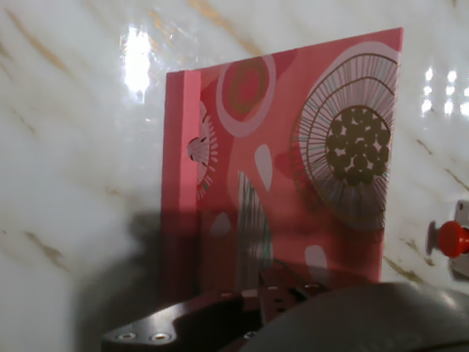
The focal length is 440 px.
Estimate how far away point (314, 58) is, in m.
0.273
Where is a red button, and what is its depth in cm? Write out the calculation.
Pixel: (455, 240)
Opposite edges: (456, 222), (456, 256)
Span in the image = 256 - 222 = 34 px
Actual span ≈ 3.1 cm
Depth = focal length × actual span / span in the image = 440 × 3.1 / 34 = 40.1 cm
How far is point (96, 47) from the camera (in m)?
0.398
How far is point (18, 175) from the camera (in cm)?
40.3
